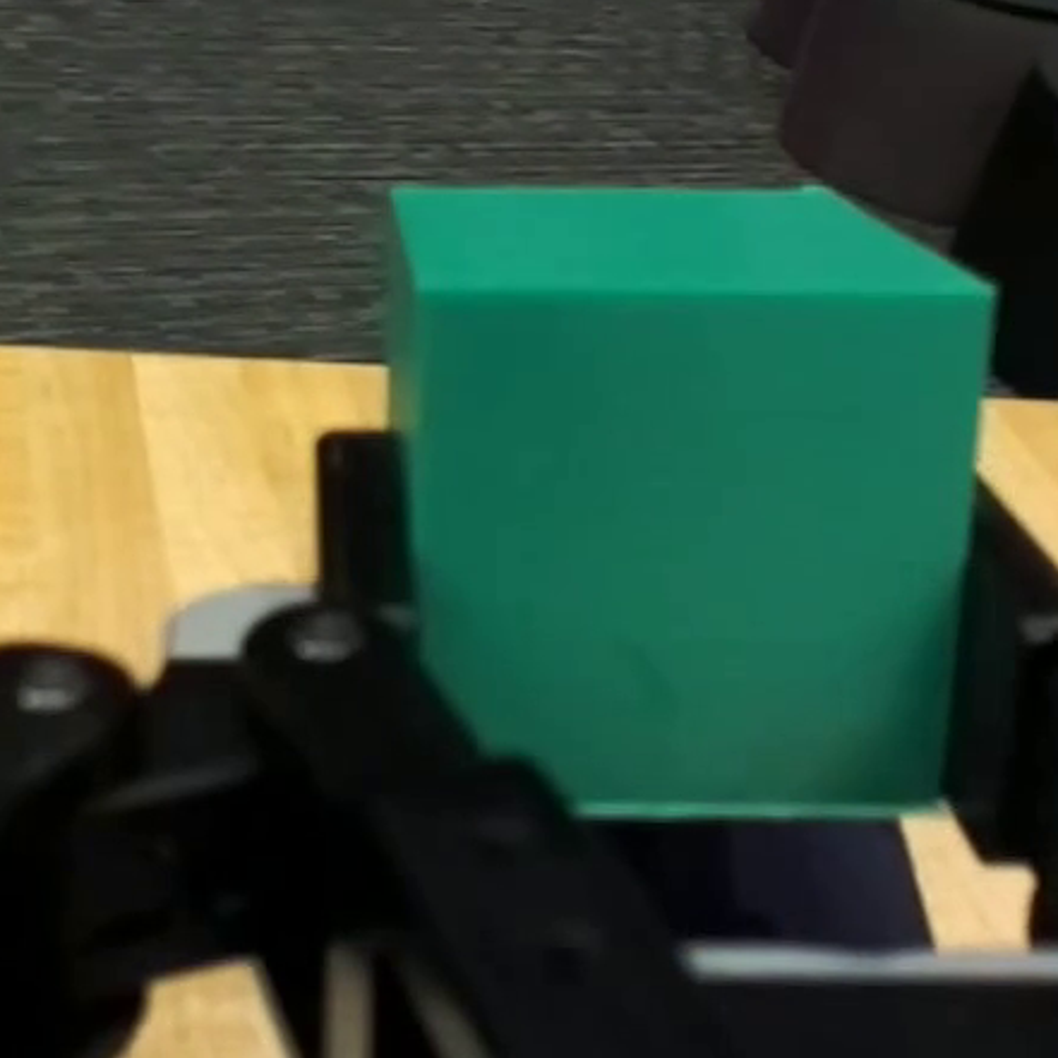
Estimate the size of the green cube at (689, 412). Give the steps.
Actual size: about 5.6 cm
Endpoints: (689, 193), (689, 812)
Size in the image = 812 - 193 = 619 px
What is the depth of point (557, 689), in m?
0.142
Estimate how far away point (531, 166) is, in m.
2.650
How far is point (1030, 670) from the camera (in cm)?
13.2
